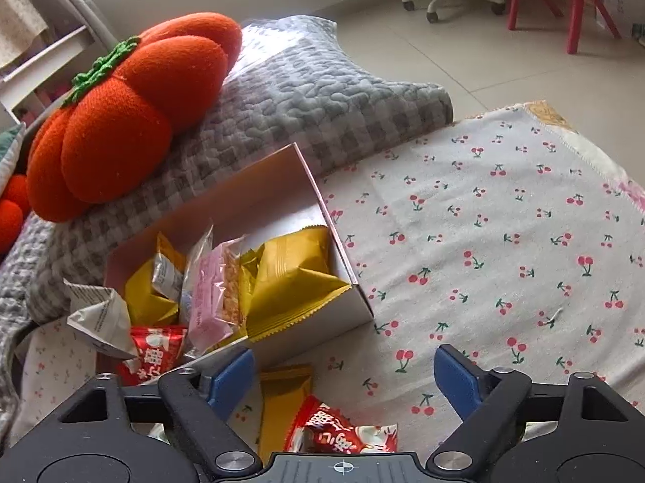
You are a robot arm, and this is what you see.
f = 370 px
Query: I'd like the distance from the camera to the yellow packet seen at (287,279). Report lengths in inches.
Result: 9.3 inches.
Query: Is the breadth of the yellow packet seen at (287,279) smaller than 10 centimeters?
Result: Yes.
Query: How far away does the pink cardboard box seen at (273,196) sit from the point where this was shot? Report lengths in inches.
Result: 15.1 inches.
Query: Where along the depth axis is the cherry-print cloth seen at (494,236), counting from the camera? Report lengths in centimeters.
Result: 27.4 centimeters.
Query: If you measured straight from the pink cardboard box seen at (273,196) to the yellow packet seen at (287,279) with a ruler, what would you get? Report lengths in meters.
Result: 0.172 meters.
